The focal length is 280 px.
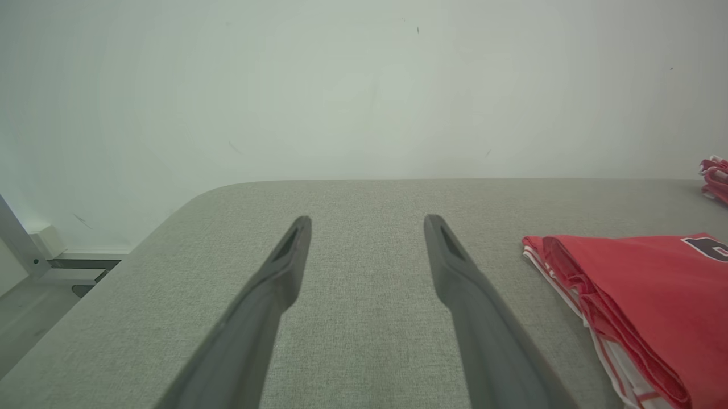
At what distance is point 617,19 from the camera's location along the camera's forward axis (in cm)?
51.9

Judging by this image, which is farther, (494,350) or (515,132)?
(515,132)

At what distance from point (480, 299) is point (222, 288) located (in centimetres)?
26.7

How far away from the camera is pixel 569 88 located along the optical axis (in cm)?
57.7

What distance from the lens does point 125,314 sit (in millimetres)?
254

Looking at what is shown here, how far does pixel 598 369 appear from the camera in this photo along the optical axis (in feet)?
0.64

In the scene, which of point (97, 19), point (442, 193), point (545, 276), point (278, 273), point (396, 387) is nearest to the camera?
point (278, 273)

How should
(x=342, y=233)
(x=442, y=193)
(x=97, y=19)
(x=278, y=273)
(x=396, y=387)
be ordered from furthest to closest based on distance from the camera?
(x=97, y=19)
(x=442, y=193)
(x=342, y=233)
(x=396, y=387)
(x=278, y=273)

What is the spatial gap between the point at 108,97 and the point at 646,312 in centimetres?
89.8

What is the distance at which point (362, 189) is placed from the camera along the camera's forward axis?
44.7 centimetres

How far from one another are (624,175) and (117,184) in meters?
1.25

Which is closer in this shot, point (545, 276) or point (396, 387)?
point (396, 387)

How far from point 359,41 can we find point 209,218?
1.370ft

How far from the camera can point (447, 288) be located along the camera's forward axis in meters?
0.08

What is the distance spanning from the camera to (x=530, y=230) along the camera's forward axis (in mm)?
328

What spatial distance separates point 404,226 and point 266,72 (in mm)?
436

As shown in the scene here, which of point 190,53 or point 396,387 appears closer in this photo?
point 396,387

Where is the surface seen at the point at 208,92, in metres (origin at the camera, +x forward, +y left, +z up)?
(0.573, 0.323, 0.221)

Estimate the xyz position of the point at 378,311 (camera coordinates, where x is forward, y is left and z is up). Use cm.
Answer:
(23.9, -1.3, -9.7)

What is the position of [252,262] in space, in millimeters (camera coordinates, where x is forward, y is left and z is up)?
(299, 119, -69)

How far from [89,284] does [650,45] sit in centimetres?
142.8

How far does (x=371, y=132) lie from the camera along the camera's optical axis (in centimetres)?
61.4

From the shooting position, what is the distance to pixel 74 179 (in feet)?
2.17
